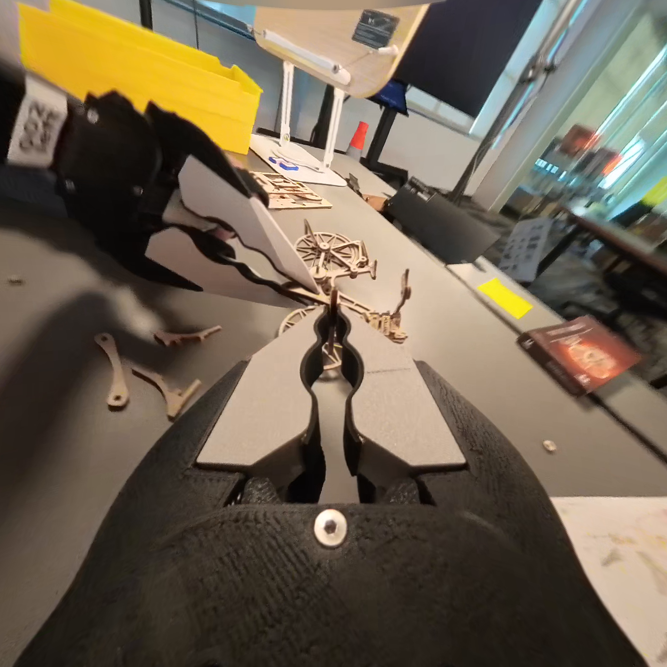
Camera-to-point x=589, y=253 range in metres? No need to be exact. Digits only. 4.9
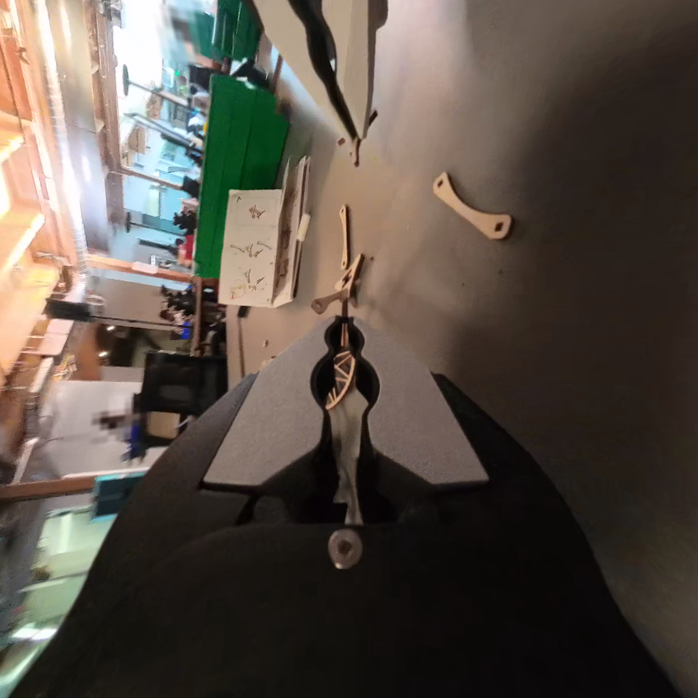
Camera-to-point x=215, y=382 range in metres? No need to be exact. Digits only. 2.2
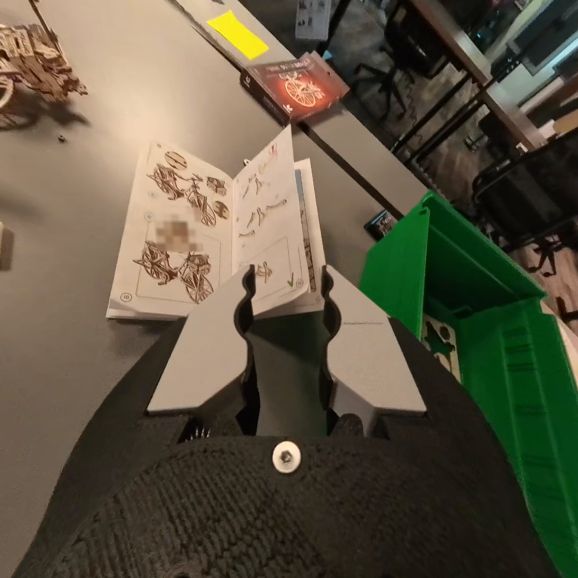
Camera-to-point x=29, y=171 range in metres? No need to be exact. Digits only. 0.2
